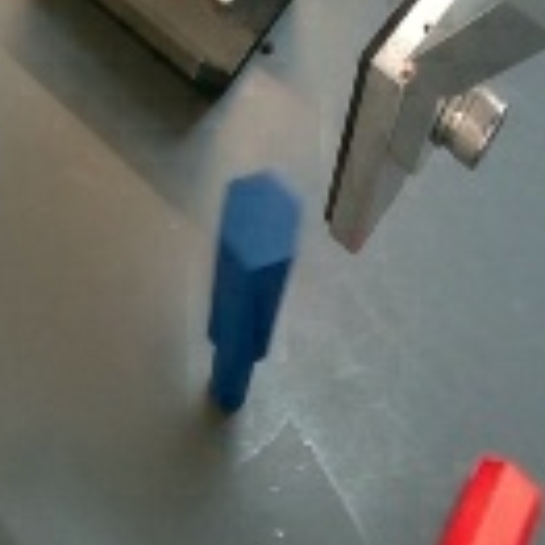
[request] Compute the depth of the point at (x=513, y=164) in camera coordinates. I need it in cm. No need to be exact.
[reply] 31
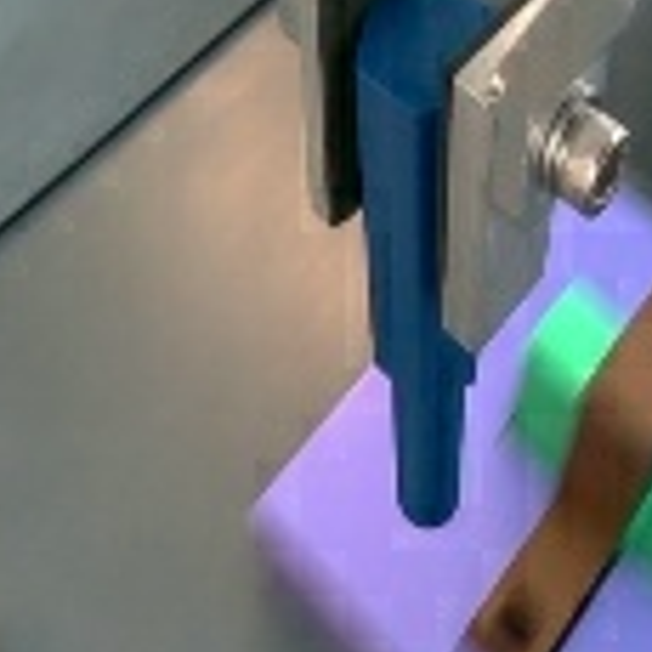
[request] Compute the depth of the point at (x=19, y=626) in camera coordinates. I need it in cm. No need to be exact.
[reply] 43
